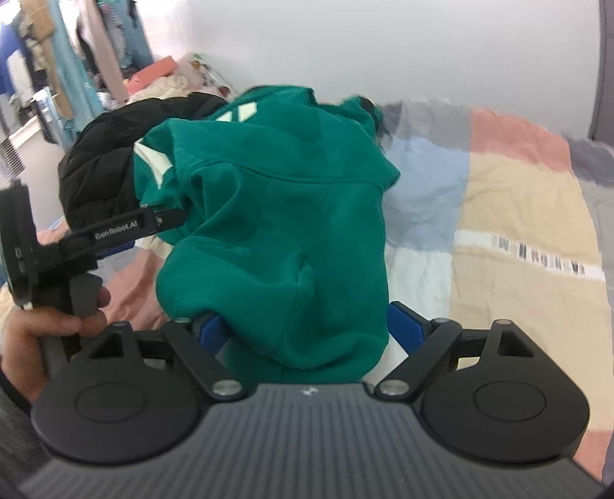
The camera's distance to the surface at [406, 74] comes out to 129.5cm.
Of the pair the surface at [186, 364] and the surface at [464, 261], the one farther out is the surface at [464, 261].
Along the camera's viewing axis, the surface at [370, 45] is 124.1cm out.
The surface at [510, 289] is at a depth of 26.3cm.
The surface at [413, 45] is at a depth of 115.9cm.
In this image, the depth of the surface at [375, 31] is roughly 117.6cm.
The Euclidean distance from the surface at [186, 364] to the surface at [370, 45] measures 164.2cm.
